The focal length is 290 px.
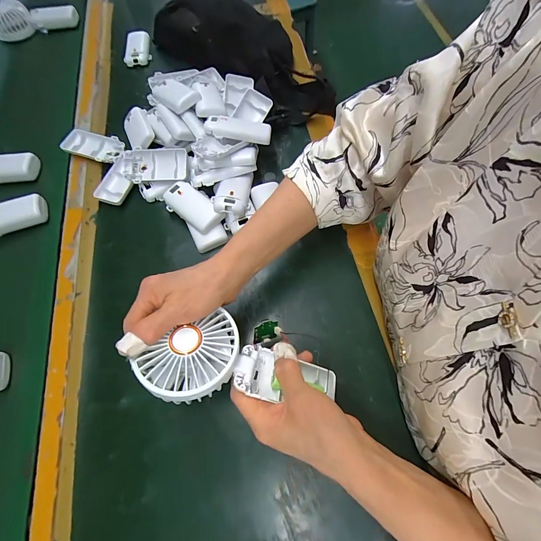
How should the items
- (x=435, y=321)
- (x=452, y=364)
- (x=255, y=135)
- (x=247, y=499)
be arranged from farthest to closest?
(x=255, y=135), (x=247, y=499), (x=435, y=321), (x=452, y=364)

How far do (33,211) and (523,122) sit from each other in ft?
1.804

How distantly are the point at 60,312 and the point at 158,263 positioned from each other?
0.133 meters

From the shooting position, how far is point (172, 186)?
0.412m

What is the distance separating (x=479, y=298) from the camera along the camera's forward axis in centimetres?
19.8

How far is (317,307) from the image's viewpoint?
1.150 ft

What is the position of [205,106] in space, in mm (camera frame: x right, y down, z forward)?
(-94, -239, 422)

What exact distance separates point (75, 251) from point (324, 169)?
350 millimetres

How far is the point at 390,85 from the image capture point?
29.3 cm

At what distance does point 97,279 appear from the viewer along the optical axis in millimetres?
382

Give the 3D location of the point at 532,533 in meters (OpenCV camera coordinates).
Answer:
(0.142, 0.142, 0.157)

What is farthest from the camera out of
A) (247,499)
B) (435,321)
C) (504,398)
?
(247,499)

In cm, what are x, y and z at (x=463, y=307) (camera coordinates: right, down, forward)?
(13.8, 2.7, 20.7)

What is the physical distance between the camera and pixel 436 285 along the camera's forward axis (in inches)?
9.00

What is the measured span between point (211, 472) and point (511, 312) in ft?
0.963

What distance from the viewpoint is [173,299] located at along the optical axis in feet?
0.769

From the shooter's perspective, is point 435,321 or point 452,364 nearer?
point 452,364

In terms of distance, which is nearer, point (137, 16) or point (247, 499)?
point (247, 499)

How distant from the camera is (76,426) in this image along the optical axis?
0.310m

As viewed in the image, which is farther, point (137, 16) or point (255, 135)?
point (137, 16)

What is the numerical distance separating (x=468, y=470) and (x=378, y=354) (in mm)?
146

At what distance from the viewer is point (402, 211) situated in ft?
0.888

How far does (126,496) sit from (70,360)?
6.30 inches
